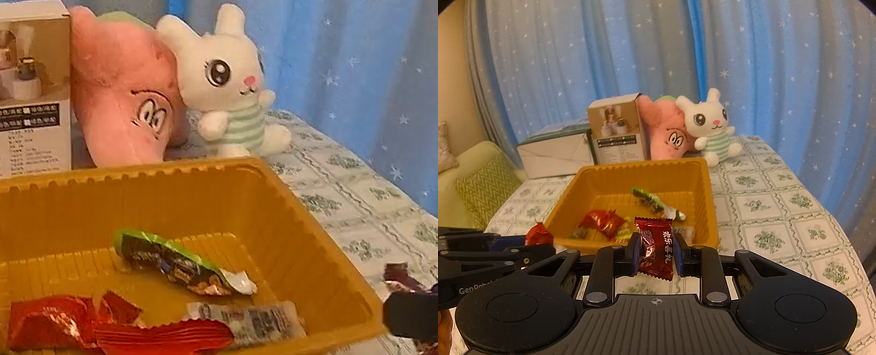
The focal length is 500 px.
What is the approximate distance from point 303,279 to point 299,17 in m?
0.548

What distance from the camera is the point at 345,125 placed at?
0.926 metres

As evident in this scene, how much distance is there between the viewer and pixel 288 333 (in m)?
0.337

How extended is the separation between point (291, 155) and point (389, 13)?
1.266 feet

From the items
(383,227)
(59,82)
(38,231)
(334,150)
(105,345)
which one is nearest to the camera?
(105,345)

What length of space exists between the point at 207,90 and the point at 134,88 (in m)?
0.077

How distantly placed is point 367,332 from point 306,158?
38.1 centimetres

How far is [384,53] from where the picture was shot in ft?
2.841

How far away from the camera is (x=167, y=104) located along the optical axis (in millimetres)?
552

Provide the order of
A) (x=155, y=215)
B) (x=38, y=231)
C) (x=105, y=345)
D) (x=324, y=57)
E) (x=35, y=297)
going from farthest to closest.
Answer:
(x=324, y=57)
(x=155, y=215)
(x=38, y=231)
(x=35, y=297)
(x=105, y=345)

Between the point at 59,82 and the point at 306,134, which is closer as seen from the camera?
the point at 59,82

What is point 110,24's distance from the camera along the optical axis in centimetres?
53.4

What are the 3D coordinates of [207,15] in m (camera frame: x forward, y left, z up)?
(0.712, 0.013, 0.240)

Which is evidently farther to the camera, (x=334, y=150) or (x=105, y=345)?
(x=334, y=150)

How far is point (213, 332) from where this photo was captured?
149mm

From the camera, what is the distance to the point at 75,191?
1.278ft

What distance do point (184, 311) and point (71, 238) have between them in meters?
0.115

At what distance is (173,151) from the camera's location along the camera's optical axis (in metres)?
0.611

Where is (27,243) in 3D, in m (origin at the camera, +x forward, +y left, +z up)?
(0.384, 0.155, -0.051)

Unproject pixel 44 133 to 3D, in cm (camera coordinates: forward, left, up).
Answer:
(49.1, 17.7, 4.9)

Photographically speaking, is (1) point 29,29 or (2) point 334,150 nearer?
(1) point 29,29

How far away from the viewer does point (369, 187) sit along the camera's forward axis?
60.0 centimetres

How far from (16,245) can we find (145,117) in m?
0.213
